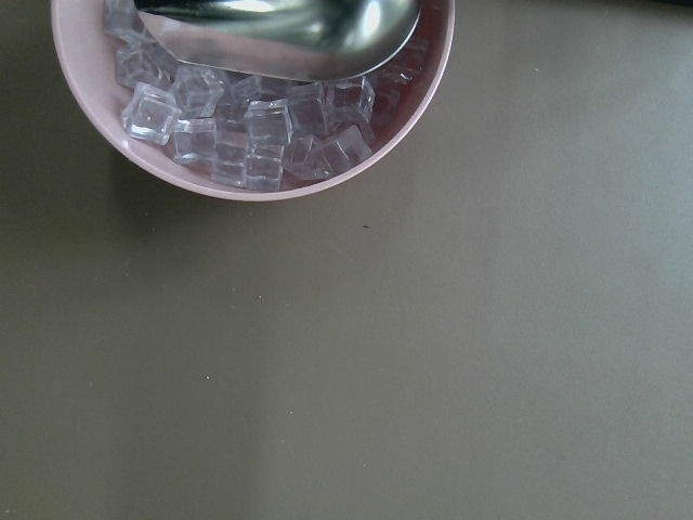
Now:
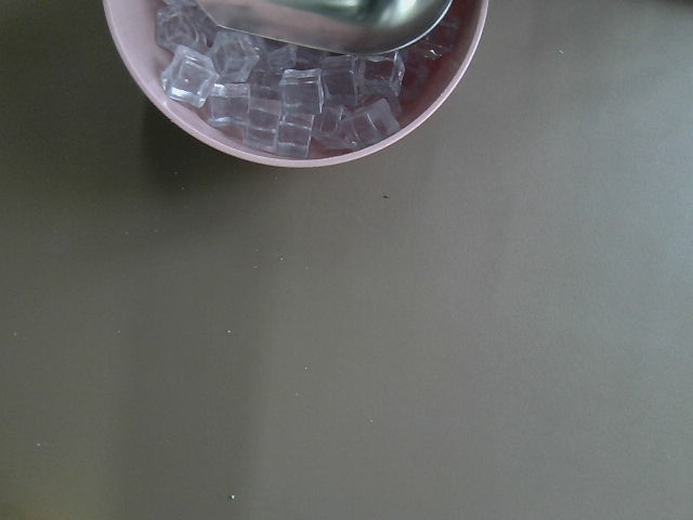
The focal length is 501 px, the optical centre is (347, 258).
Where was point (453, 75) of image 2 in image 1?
[422, 97]
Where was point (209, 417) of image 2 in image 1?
[190, 472]
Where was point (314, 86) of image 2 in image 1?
[281, 116]
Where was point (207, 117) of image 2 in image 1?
[172, 154]
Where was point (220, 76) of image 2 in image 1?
[183, 111]
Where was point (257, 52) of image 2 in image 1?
[221, 86]
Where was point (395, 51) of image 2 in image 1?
[362, 76]
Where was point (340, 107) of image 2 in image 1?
[310, 137]
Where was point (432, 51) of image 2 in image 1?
[402, 75]
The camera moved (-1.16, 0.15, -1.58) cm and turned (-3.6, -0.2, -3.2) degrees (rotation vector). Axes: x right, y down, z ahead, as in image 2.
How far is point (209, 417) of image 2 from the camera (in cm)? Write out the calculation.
Match in image 1: (190, 472)
Lens distortion: small
Without the rotation = (190, 472) rotated by (3.6, 0.2, 3.2) degrees = (185, 427)
Shift in x = 185 − 209 = -24 px
Pixels from centre = 185 − 347 = -162 px
Depth = (focal length × move right − pixels from centre × move ahead) ÷ shift = (501 × (-1.16) − (-162) × (-1.58)) ÷ (-24) = (-581.16 − 255.96) ÷ (-24) = -837.12 ÷ (-24) = 34.9 cm
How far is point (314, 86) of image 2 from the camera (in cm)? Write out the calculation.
Match in image 1: (281, 116)
Lens distortion: small
Without the rotation = (281, 116) rotated by (3.6, 0.2, 3.2) degrees = (291, 78)
Shift in x = 291 − 314 = -23 px
Pixels from centre = 291 − 347 = -56 px
Depth = (focal length × move right − pixels from centre × move ahead) ÷ shift = (501 × (-1.16) − (-56) × (-1.58)) ÷ (-23) = (-581.16 − 88.48) ÷ (-23) = -669.64 ÷ (-23) = 29.1 cm
